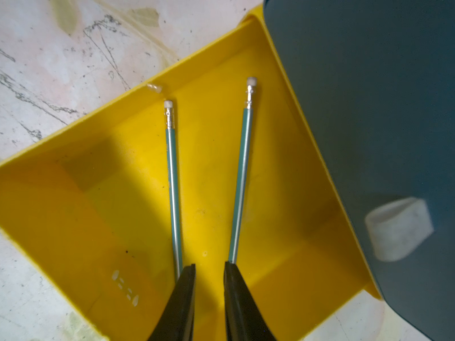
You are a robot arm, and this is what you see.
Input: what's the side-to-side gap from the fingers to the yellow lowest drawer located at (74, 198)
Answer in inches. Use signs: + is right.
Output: -3.7
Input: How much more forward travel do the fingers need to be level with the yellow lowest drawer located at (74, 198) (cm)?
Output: 4.6
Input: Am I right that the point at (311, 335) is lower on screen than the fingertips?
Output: yes
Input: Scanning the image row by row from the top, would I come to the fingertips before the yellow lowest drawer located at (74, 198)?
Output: no
